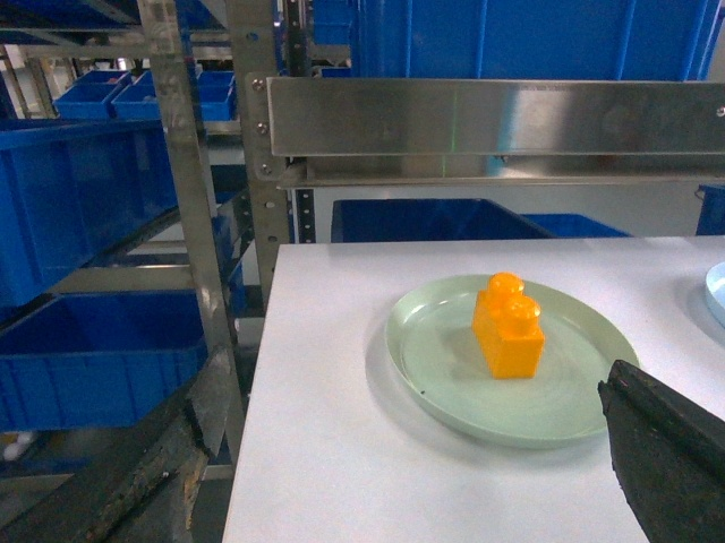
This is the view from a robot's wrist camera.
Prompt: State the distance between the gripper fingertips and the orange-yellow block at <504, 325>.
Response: The gap from the gripper tips to the orange-yellow block at <504, 325> is around 0.228 m.

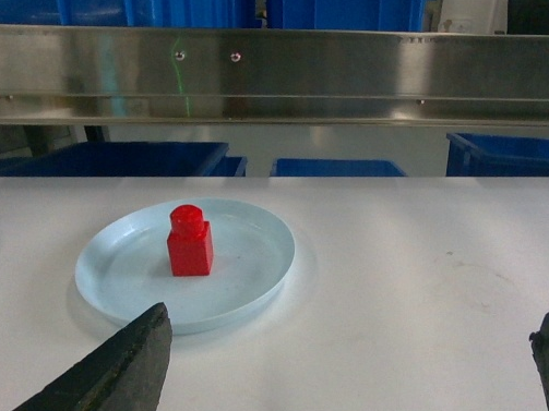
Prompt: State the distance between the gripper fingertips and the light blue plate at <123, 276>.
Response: The gap from the gripper tips to the light blue plate at <123, 276> is around 0.320 m.

